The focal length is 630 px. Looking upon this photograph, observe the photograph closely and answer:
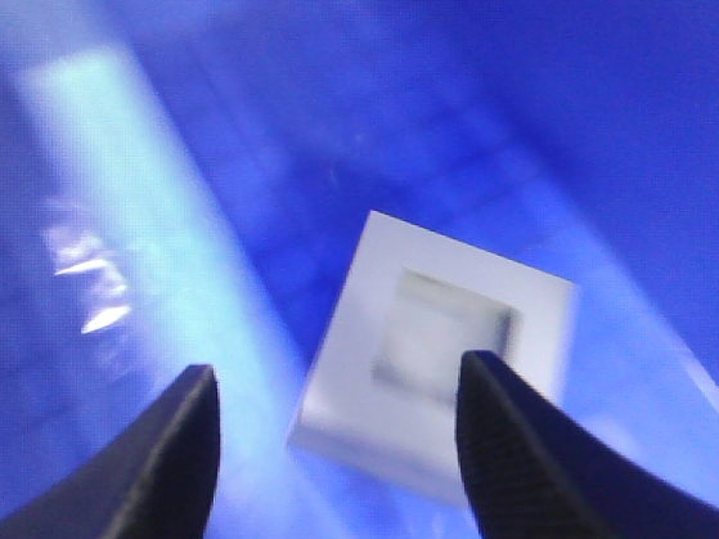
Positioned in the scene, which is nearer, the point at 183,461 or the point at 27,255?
the point at 183,461

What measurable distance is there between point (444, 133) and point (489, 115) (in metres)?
0.031

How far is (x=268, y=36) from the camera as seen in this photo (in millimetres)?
410

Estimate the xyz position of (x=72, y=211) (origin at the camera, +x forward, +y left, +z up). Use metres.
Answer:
(0.334, 0.154, 0.031)

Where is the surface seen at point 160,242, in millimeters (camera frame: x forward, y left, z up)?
(337, 108, 15)

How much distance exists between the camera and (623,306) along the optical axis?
0.367 metres

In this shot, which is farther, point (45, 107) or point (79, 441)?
point (45, 107)

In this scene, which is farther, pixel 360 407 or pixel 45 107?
pixel 45 107

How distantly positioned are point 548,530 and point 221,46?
382 mm

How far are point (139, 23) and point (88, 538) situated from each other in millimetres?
350

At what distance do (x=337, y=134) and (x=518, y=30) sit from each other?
0.120 meters

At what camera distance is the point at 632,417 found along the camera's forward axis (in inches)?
13.52

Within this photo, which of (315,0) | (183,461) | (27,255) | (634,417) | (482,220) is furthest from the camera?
(315,0)

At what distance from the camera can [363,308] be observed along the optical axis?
0.260 m

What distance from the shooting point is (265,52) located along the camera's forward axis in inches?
15.93

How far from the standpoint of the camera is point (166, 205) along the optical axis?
34.8cm

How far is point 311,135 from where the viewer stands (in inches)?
15.11

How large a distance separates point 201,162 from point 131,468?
30.0cm

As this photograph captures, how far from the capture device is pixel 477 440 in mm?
113

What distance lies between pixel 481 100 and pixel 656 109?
4.89 inches

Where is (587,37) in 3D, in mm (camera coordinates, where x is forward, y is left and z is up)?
(318, -114, 116)

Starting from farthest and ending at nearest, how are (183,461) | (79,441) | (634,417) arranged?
(634,417)
(79,441)
(183,461)

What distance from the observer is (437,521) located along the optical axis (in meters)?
0.302
